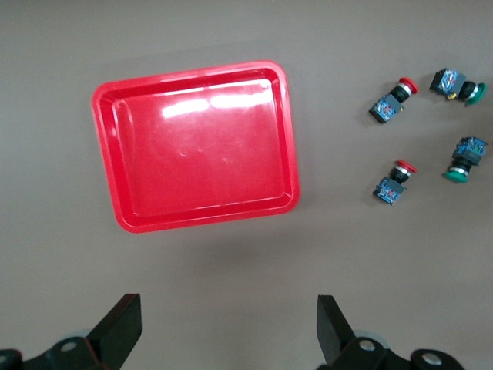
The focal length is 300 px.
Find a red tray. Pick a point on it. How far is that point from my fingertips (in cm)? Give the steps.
Where the fingertips would meet: at (230, 301), depth ≈ 16.4 cm
Red tray: at (197, 142), depth ≈ 53.7 cm
Ahead = object depth − fingertip depth = 53.7 − 16.4 = 37.3 cm
Right of the fingertips ≈ -8.2 cm
Down from the fingertips ≈ -14.4 cm
Distance = √(ahead² + right² + down²) = √(37.3² + (-8.2)² + (-14.4)²) = 40.8 cm
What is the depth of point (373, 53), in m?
0.52
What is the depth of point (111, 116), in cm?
52.3
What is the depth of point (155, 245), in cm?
56.7
